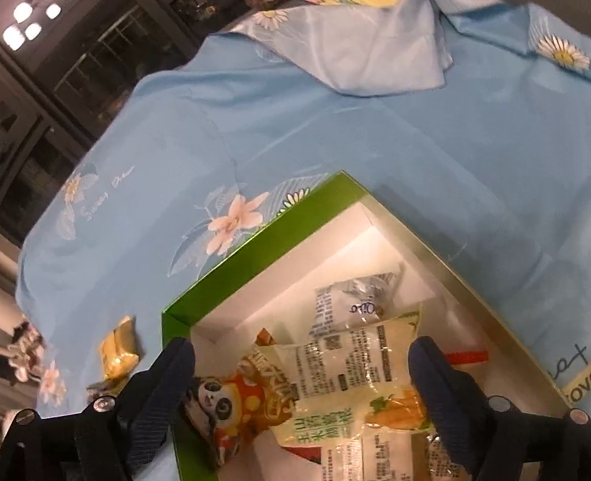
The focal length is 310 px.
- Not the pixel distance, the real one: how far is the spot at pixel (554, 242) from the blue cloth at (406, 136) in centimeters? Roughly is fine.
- Straight line: 22 centimetres.
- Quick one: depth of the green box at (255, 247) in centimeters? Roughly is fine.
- Maybe 25 centimetres.
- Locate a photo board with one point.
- I can't tell, because I don't see any photo board.
